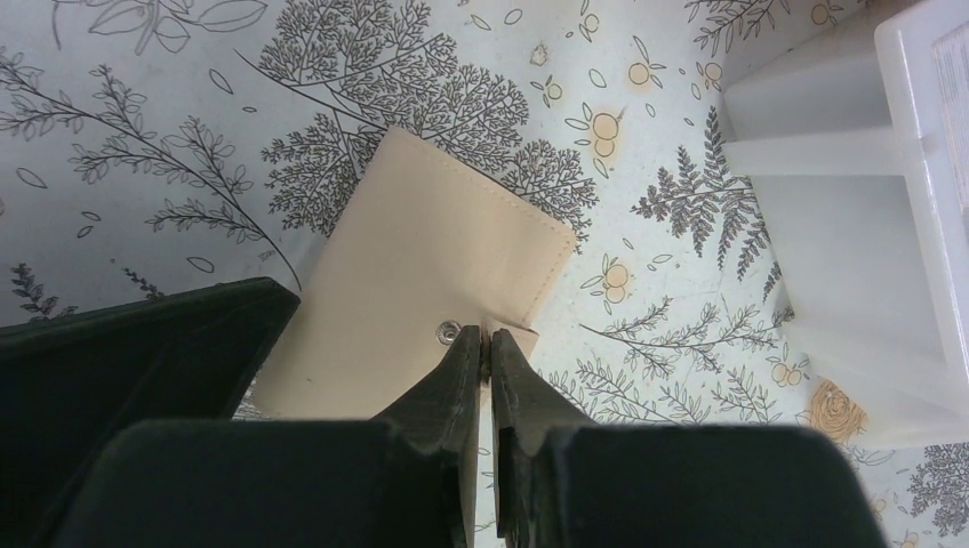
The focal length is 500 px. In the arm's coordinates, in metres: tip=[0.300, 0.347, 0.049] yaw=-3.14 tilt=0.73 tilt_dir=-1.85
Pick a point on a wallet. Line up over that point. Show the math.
Wallet: at (446, 256)
Spot straight below the gripper: (472, 322)
Offset right in the image: about -0.008 m
Offset up in the image: about 0.023 m
Image right, in the arm's axes = (cos(yaw), sin(yaw)) = (cos(-3.14), sin(-3.14)) = (-1.000, -0.002)
Image up, in the arm's axes = (-sin(yaw), cos(yaw)) = (0.002, -1.000)
Move = offset right * image right + offset up * image up = -0.008 * (-1.000, -0.002) + 0.023 * (0.002, -1.000) = (0.008, -0.023) m
Goal = tip + move = (0.300, 0.347) + (0.008, -0.023) = (0.308, 0.324) m
Length of the move = sqrt(0.008^2 + (-0.023)^2) = 0.024 m
Already lined up (within 0.02 m)? 0.024 >= 0.02, so no
